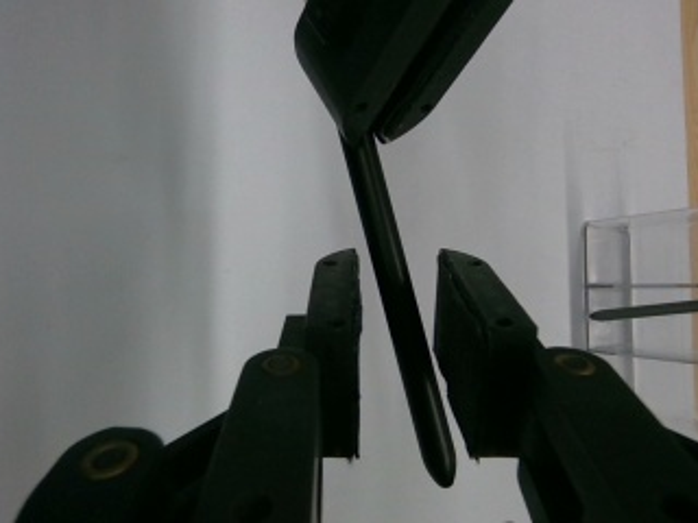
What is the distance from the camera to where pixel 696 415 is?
24.7 cm

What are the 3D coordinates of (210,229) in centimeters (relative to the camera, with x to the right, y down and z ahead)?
(-5.2, -1.2, 17.8)

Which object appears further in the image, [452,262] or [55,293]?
[55,293]

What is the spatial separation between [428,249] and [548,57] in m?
0.165

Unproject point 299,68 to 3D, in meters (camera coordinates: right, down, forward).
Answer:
(-0.021, -0.082, 0.202)

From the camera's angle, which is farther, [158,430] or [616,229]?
[616,229]

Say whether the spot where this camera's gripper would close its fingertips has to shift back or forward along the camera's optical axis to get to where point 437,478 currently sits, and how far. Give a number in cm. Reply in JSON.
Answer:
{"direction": "back", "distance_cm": 2.1}

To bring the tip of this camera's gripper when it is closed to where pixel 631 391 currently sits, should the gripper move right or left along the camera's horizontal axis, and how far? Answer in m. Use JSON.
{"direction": "right", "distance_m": 0.027}

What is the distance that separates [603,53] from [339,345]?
1.173 ft

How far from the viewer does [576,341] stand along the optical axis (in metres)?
0.299

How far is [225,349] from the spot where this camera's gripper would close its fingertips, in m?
0.092

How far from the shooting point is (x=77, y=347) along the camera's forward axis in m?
0.153

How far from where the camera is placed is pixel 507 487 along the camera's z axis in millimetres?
258

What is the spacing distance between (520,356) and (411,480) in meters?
0.174

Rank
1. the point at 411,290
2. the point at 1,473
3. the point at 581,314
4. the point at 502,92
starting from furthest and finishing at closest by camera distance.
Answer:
the point at 581,314, the point at 502,92, the point at 1,473, the point at 411,290

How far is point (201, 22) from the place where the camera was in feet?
0.593

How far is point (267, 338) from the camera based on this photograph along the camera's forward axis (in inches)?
7.41

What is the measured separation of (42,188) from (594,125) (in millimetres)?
325

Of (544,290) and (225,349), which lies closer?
(225,349)

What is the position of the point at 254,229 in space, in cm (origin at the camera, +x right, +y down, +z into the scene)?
(-3.7, -1.2, 18.8)

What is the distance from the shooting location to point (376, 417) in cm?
21.4

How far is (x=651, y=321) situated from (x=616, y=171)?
0.399ft

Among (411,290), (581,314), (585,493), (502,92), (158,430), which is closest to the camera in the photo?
(585,493)

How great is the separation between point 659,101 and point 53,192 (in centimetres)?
42.7

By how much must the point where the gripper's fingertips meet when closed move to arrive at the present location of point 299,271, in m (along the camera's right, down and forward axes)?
(-0.031, -0.002, 0.085)

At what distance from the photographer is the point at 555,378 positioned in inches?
2.58

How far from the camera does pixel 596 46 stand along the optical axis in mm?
331
